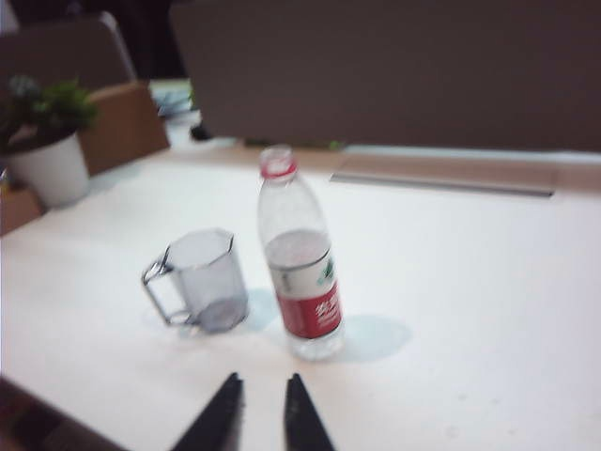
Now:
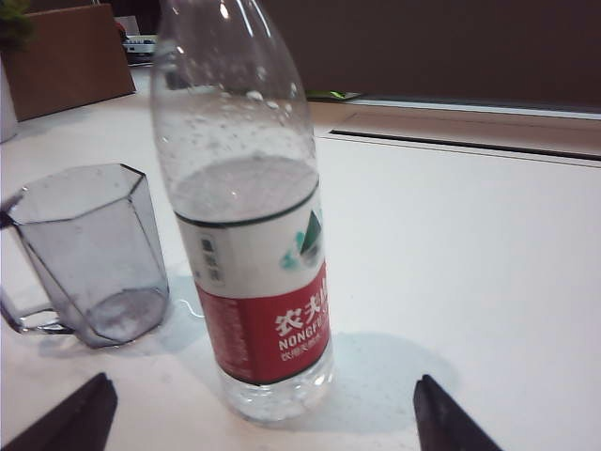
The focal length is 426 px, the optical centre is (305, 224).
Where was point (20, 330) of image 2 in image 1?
[169, 324]
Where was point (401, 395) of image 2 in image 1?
[381, 344]
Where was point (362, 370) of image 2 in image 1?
[360, 333]
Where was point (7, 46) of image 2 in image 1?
[79, 125]
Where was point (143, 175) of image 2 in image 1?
[233, 237]
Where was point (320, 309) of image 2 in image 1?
[336, 302]
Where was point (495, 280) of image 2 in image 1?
[435, 279]
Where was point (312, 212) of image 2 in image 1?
[328, 259]
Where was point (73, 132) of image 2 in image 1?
[136, 187]
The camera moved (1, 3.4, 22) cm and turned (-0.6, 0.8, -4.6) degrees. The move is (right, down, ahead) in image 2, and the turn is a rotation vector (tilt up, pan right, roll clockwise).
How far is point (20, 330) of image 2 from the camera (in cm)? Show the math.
Same point in image 1: (169, 324)
Lens distortion: small
With the camera's turn undone = (169, 324) rotated by (0.6, -0.8, 4.6) degrees = (155, 308)
Shift in x = 155 - 20 = 135 px
Pixels from centre = 155 - 305 = -150 px
Depth = (focal length * move right - pixels from centre * move ahead) / shift = (426 * 1 - (-150) * 22) / 135 = (426 - (-3300)) / 135 = 3726 / 135 = 27.6 cm
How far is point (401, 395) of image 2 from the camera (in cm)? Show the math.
Same point in image 1: (381, 344)
Lens distortion: small
With the camera's turn undone = (381, 344) rotated by (0.6, -0.8, 4.6) degrees = (365, 344)
Shift in y = 344 - 395 = -51 px
Pixels from centre = 344 - 224 = 120 px
Depth = (focal length * move down - pixels from centre * move ahead) / shift = (426 * 3.4 - 120 * 22) / (-51) = (1448.4 - 2640) / (-51) = -1191.6 / (-51) = 23.4 cm
